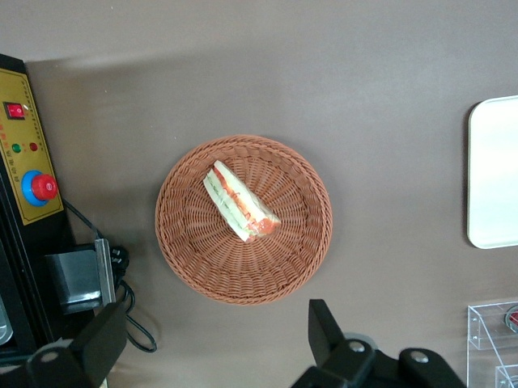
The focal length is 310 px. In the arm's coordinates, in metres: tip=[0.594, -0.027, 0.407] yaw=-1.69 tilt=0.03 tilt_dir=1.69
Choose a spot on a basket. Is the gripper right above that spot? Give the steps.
Basket: pixel (194, 259)
Spot straight below the gripper: (259, 189)
Offset right in the picture ~ -0.119 m
Offset up in the picture ~ -0.125 m
Picture right, in the arm's axes = (cos(yaw), sin(yaw)) = (cos(-1.69), sin(-1.69)) = (-0.119, -0.993)
Picture up, in the arm's axes = (-sin(yaw), cos(yaw)) = (0.993, -0.119)
Move = offset right * picture right + offset up * picture up = -0.119 * (-0.119, -0.993) + (-0.125) * (0.993, -0.119) = (-0.110, 0.133) m
New position = tip + move = (0.594, -0.027) + (-0.110, 0.133) = (0.484, 0.106) m
Length of the move = sqrt((-0.110)**2 + 0.133**2) = 0.173 m
Lined up (within 0.02 m)? 0.173 >= 0.02, so no
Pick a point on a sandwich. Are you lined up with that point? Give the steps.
Sandwich: pixel (239, 202)
Spot straight below the gripper: (259, 189)
Offset right in the picture ~ -0.026 m
Offset up in the picture ~ -0.006 m
Picture right, in the arm's axes = (cos(yaw), sin(yaw)) = (cos(-1.69), sin(-1.69)) = (-0.119, -0.993)
Picture up, in the arm's axes = (-sin(yaw), cos(yaw)) = (0.993, -0.119)
Move = offset right * picture right + offset up * picture up = -0.026 * (-0.119, -0.993) + (-0.006) * (0.993, -0.119) = (-0.003, 0.027) m
New position = tip + move = (0.594, -0.027) + (-0.003, 0.027) = (0.591, 0.000) m
Length of the move = sqrt((-0.003)**2 + 0.027**2) = 0.027 m
Lined up (within 0.02 m)? 0.027 >= 0.02, so no
